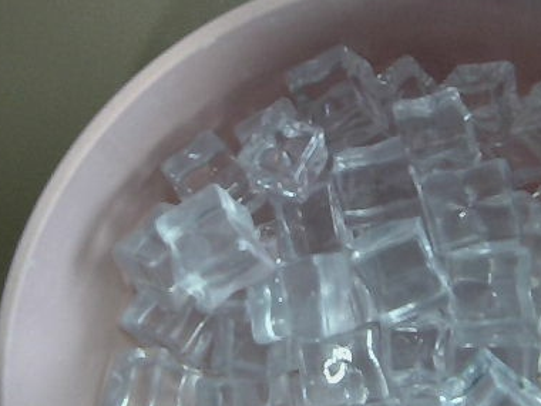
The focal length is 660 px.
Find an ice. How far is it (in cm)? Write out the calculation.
Location: (209, 235)
Opposite edges: (183, 200), (237, 290)
Size in the image = √((237 - 183)² + (290 - 200)²) = 105 px
Actual size ≈ 2.9 cm
Depth = focal length × actual size / size in the image = 660 × 2.9 / 105 = 18.2 cm
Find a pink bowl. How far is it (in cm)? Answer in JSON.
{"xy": [447, 13], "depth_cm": 16.5}
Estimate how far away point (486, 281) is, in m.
0.187
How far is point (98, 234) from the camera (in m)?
0.186
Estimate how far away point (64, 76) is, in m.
0.238
